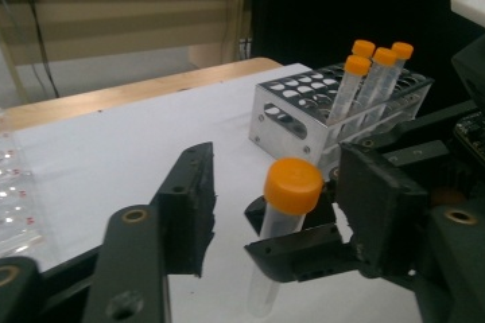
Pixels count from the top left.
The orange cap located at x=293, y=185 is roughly 2.1 cm across.
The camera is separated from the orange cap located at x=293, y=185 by 11.1 cm.
